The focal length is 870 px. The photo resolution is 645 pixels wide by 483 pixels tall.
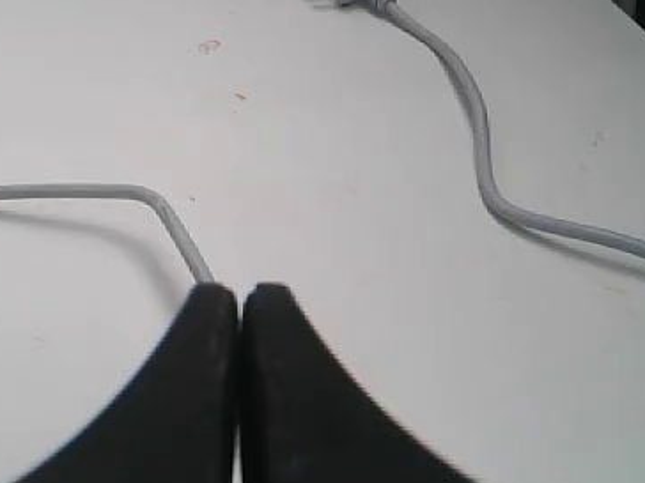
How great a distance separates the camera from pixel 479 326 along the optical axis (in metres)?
0.375

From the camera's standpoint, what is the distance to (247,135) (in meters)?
0.478

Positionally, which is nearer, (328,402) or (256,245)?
(328,402)

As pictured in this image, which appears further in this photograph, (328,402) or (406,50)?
(406,50)

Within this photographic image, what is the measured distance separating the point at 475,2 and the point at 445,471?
22.39 inches

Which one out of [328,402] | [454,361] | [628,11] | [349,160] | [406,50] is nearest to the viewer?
[328,402]

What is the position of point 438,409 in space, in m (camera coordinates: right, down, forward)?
(0.042, 0.062, 0.343)

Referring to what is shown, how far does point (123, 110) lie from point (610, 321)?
0.279 m

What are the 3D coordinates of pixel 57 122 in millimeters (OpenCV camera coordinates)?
(-151, -67, 483)

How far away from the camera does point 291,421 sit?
0.272 ft

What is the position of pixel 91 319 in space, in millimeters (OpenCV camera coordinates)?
(-98, 33, 370)

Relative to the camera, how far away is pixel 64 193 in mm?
424

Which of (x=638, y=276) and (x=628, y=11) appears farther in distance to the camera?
(x=628, y=11)

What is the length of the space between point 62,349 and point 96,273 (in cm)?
4.6

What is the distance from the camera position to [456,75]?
52.4 cm

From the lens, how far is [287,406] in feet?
0.282

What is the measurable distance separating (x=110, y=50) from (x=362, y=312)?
27.5cm

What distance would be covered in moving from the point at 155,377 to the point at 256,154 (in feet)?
1.243

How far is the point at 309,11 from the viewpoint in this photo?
597 mm

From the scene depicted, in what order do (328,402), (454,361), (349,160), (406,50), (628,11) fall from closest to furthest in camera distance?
(328,402), (454,361), (349,160), (406,50), (628,11)

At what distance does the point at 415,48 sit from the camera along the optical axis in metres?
0.556

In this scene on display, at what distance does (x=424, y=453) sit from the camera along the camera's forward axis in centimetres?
7.9

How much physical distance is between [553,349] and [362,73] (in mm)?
228
